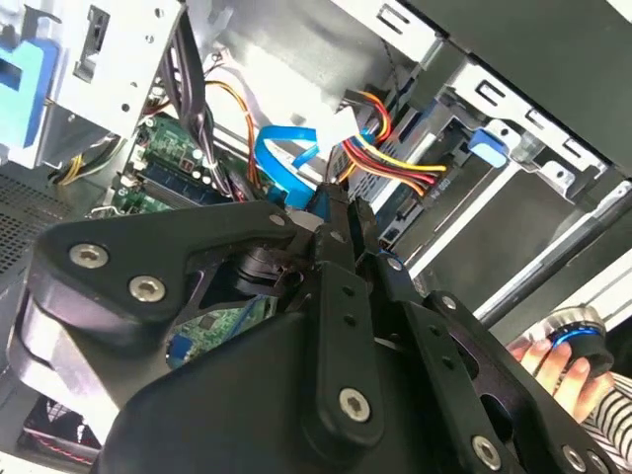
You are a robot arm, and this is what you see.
The segment joining the surface at (620, 328) and the surface at (267, 424) has a length of 78.0 cm.
In this image, the depth of the surface at (212, 236) is roughly 9.1 cm.
Measured from the camera, the surface at (247, 406) is 6.2 cm away.
The camera sees the surface at (156, 24) at a depth of 14.5 cm.
From the viewpoint of this photo, the surface at (267, 424) is 6.1 cm away.
distance from the surface at (488, 132) to the surface at (156, 24) is roughly 14.1 cm
